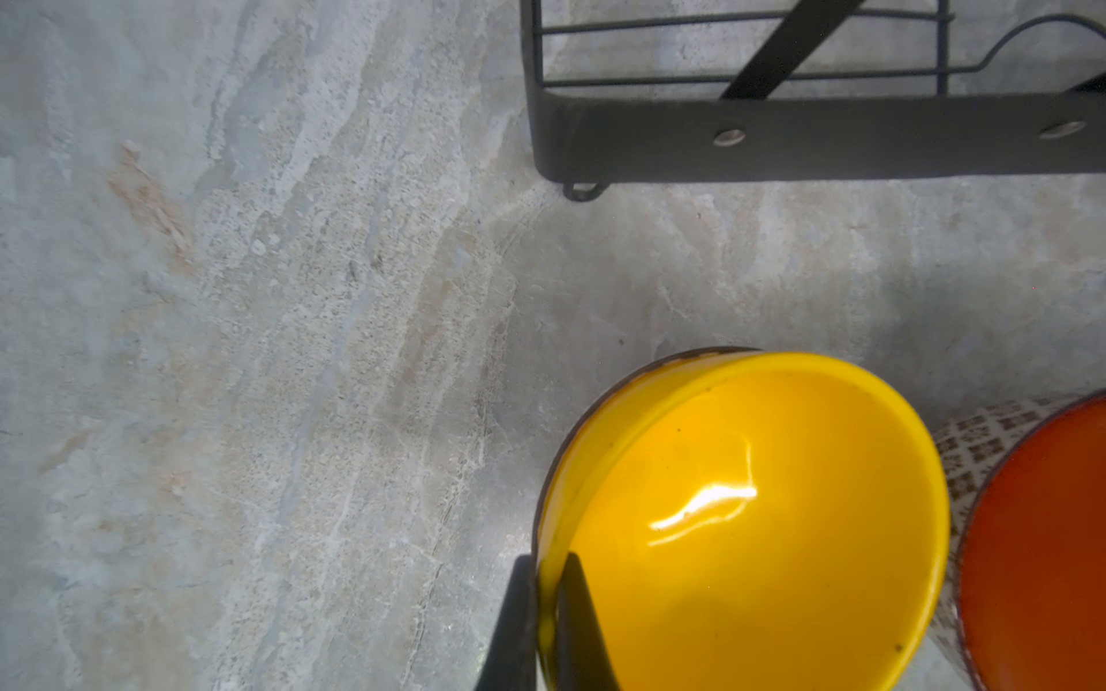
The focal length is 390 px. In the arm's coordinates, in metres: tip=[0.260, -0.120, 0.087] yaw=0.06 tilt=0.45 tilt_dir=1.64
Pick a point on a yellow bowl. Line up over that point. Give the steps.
Yellow bowl: pixel (746, 500)
Where the gripper would land: (541, 473)
Offset right in the picture ≈ 0.069 m
Offset up in the picture ≈ 0.005 m (measured in the arm's xy plane; from this camera angle, the point appears below the landing spot)
Picture right, in the arm's axes = (cos(yaw), sin(yaw)) = (cos(0.06), sin(0.06)) = (0.998, 0.060)
Picture up, in the arm's axes = (-sin(yaw), cos(yaw)) = (-0.060, 0.998)
Move = offset right × picture right + offset up × picture up = 0.069 × (0.998, 0.060) + 0.005 × (-0.060, 0.998) = (0.069, 0.009) m
Goal = tip + move = (0.260, -0.120) + (0.069, 0.009) = (0.329, -0.111) m
Distance to move = √(0.069² + 0.009²) = 0.070 m
Lined up to begin with (within 0.02 m)? 0.070 ≥ 0.02, so no
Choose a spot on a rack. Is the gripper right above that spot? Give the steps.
Rack: pixel (743, 137)
Where the gripper would land: (541, 473)
Offset right in the picture ≈ 0.060 m
Offset up in the picture ≈ 0.109 m
Picture right, in the arm's axes = (cos(yaw), sin(yaw)) = (cos(0.06), sin(0.06)) = (0.998, 0.060)
Picture up, in the arm's axes = (-sin(yaw), cos(yaw)) = (-0.060, 0.998)
Move = offset right × picture right + offset up × picture up = 0.060 × (0.998, 0.060) + 0.109 × (-0.060, 0.998) = (0.053, 0.112) m
Goal = tip + move = (0.260, -0.120) + (0.053, 0.112) = (0.313, -0.008) m
Distance to move = √(0.053² + 0.112²) = 0.124 m
Lined up (within 0.02 m)? 0.124 ≥ 0.02, so no
